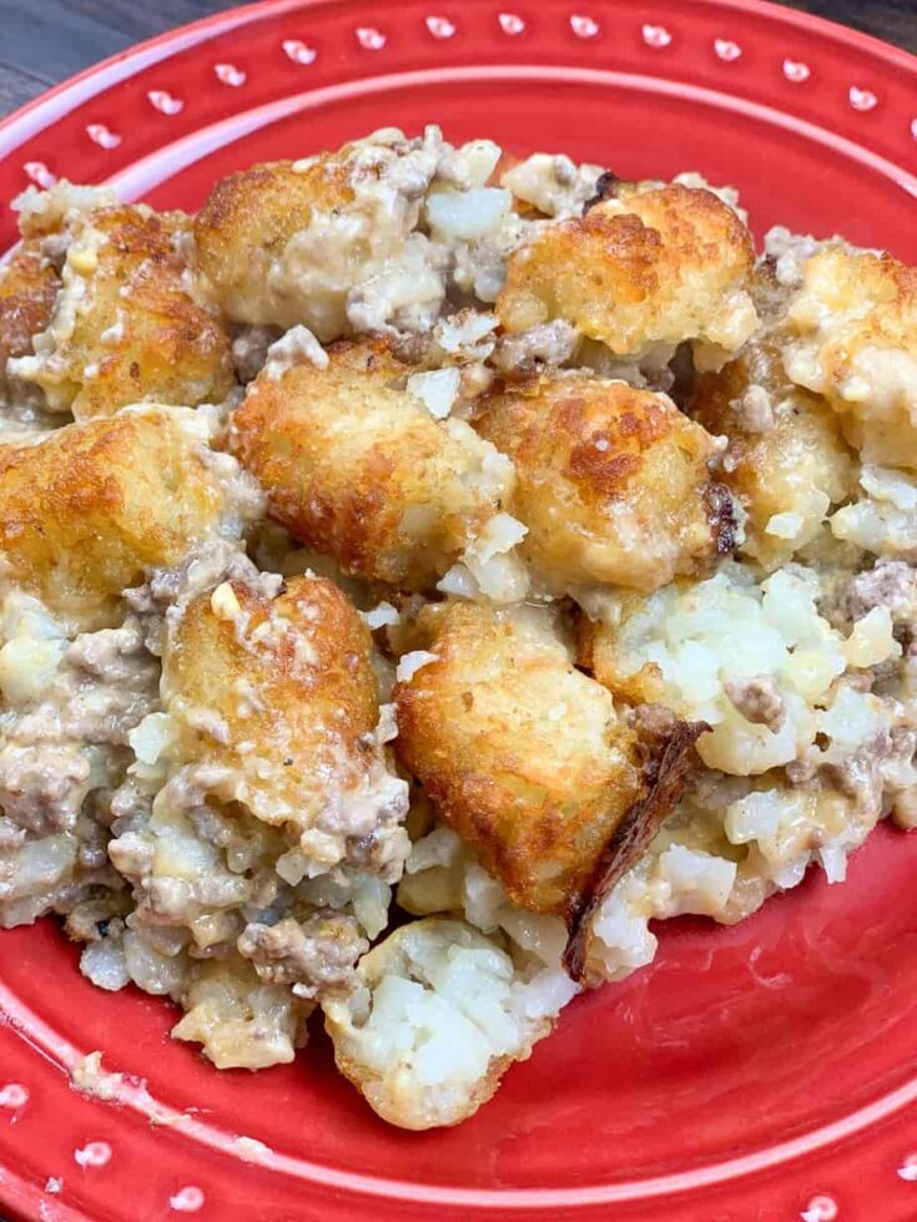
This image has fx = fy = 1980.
depth from camera for the tater tot seen at 525,755
(A) 30.9cm (B) 18.7cm
(B) 18.7cm
Distance from camera to the surface at 614,414: does it exceed 50cm?
(A) Yes (B) No
(B) No
In this photo, does the surface at 460,567 lie less than 10cm from the point the shot was taken from?
(A) No (B) Yes
(A) No
what's the real distance the surface at 460,567 to the tater tot seen at 525,755
(A) 12.6cm (B) 2.1cm (C) 6.9cm (D) 3.8cm
(B) 2.1cm
how far away is the surface at 579,738 from the camera in this shot
(A) 18.8cm (B) 31.0cm
(A) 18.8cm
